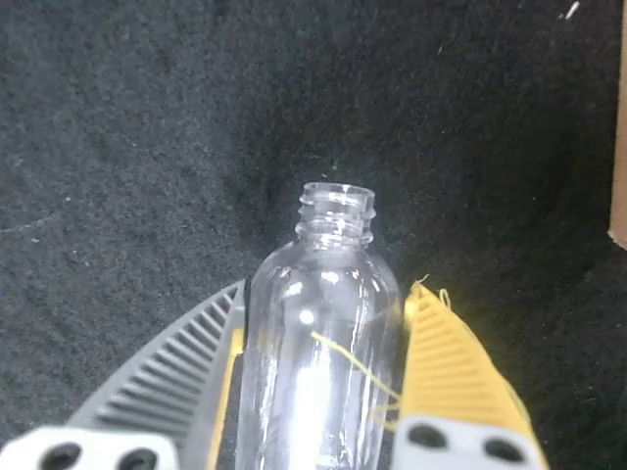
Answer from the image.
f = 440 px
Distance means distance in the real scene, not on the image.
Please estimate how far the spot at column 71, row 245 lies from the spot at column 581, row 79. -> roughly 6.4 inches
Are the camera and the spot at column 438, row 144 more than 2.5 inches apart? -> yes
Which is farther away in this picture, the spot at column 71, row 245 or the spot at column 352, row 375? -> the spot at column 71, row 245
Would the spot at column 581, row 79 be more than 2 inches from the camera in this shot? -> yes
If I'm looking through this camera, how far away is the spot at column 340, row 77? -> roughly 4.9 inches
